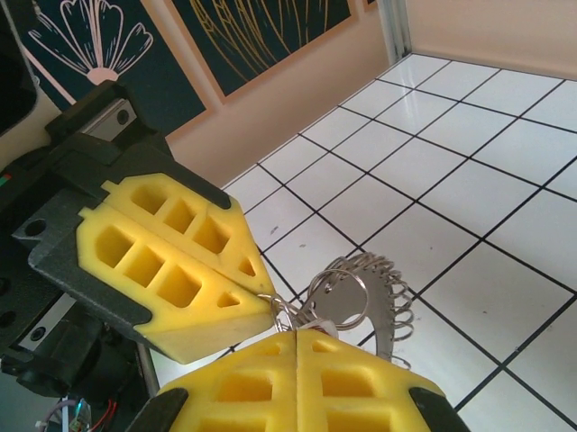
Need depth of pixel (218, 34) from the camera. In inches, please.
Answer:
~24.2 inches
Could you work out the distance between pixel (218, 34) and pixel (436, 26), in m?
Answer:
~0.427 metres
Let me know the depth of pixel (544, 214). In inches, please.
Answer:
~15.3 inches
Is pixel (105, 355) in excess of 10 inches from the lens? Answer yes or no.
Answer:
Yes
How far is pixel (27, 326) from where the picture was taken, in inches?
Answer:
~5.0 inches
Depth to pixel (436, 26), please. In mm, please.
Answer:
~697 millimetres
